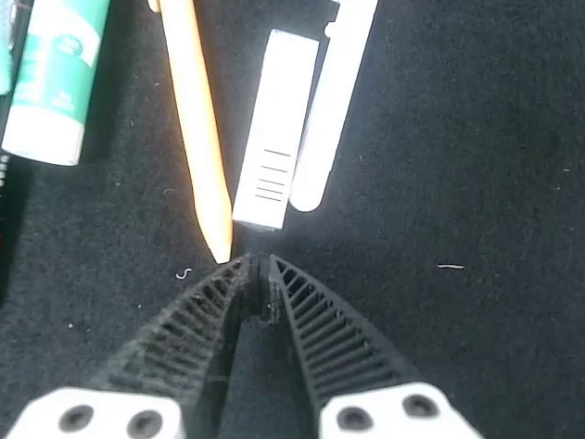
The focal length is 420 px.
The eraser seen at (273, 126) lies at roughly 128 mm from the camera.
The spot at (303, 40) and the white pen seen at (331, 98) sit about 20 mm from each other.
From the viewpoint of this photo, the spot at (428, 226) is 146 mm away.
From the viewpoint of this photo, the yellow pen seen at (197, 126) is 133 mm away.
Between the spot at (490, 35) and the spot at (303, 40), the lens is nearest to the spot at (303, 40).
The real-world distance between the eraser seen at (273, 126) and the yellow pen seen at (197, 126) is approximately 25 mm.
As the crow flies, the spot at (245, 377) to the spot at (490, 35) is 147 mm.
Seen from the camera, the white pen seen at (331, 98) lies at a depth of 140 mm.
